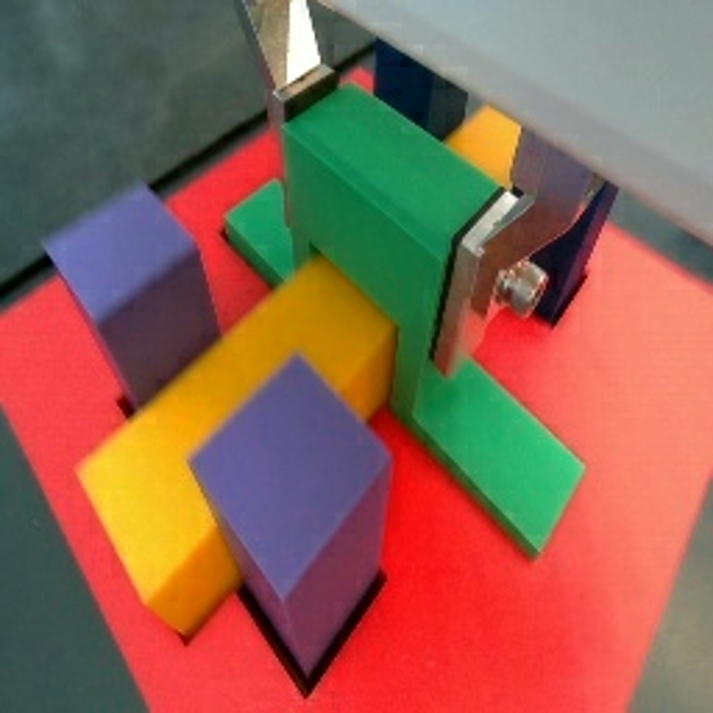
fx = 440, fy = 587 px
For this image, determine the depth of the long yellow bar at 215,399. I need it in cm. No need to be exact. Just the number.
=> 12
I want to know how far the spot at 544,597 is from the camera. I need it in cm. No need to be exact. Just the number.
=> 13
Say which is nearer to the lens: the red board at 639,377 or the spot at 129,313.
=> spot at 129,313
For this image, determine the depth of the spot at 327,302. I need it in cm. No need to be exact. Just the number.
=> 14
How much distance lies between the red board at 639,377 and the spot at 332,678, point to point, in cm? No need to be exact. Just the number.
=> 14
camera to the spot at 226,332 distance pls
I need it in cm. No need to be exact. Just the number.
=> 17
